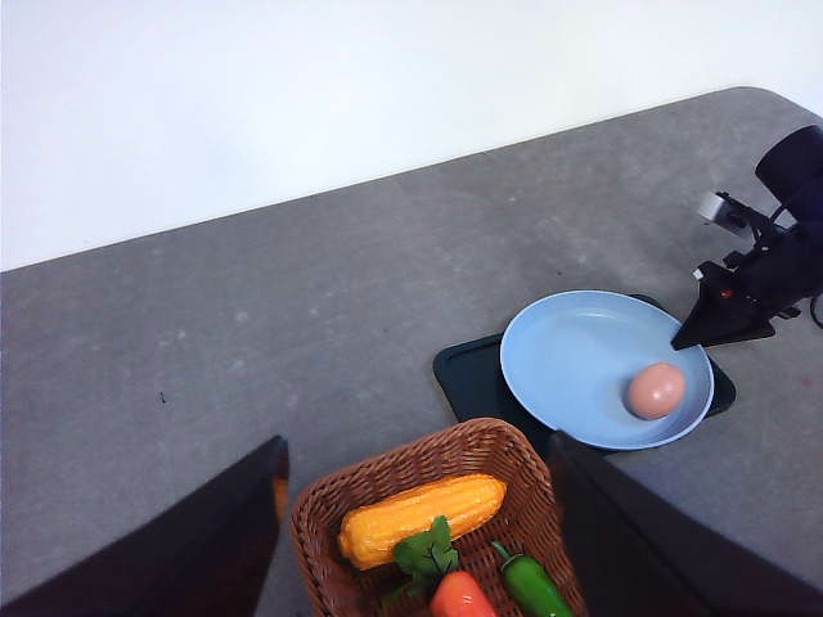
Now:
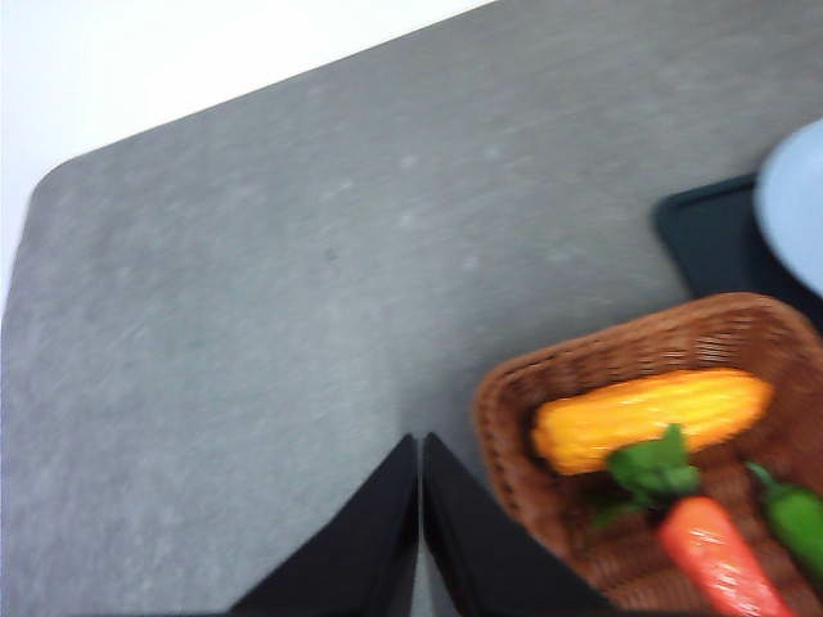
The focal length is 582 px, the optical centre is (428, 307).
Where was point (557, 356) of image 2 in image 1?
[358, 472]
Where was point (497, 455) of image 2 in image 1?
[308, 557]
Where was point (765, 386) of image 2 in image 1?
[501, 484]
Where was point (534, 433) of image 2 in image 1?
[339, 537]
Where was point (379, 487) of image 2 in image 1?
on the gripper
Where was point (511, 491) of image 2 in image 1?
[318, 585]
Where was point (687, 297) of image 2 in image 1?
[454, 422]
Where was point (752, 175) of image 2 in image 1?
[500, 334]
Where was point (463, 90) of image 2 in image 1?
[290, 261]
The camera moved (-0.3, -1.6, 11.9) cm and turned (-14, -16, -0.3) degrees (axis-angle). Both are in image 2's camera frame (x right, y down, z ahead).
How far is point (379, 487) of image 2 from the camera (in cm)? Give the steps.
Match in image 1: it moves with the camera, so can't triangulate
Depth ≈ 10.0 cm
